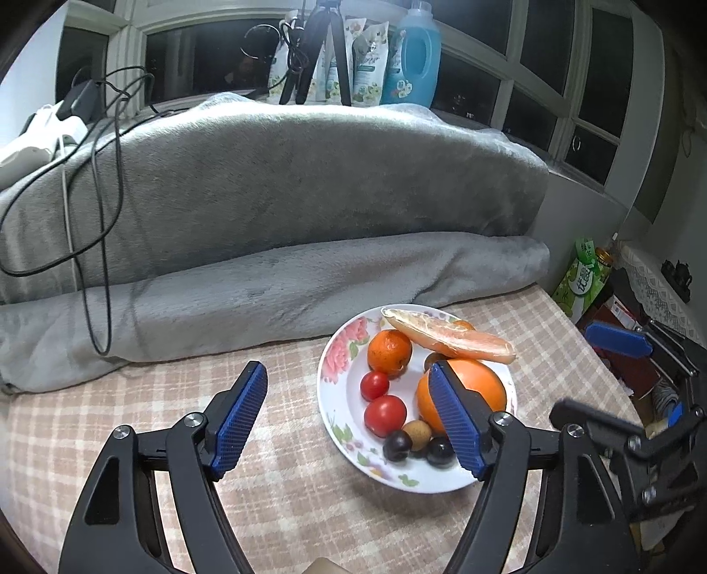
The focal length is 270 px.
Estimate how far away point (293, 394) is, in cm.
22.2
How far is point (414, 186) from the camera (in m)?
0.261
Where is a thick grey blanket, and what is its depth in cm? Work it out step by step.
Location: (300, 292)
Edges: (261, 252), (279, 340)
Size in the image = sqrt((279 - 261)^2 + (340 - 252)^2) = 90 px
Real size ≈ 8.3 cm
Distance from the camera = focal length * real size / size in the image = 270 * 8.3 / 90 = 24.9 cm
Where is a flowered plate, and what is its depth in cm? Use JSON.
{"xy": [342, 363], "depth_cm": 22.4}
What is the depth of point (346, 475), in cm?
17.6
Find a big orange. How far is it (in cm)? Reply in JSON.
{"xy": [475, 375], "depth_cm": 17.7}
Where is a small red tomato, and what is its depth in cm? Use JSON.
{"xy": [386, 415], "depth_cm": 18.7}
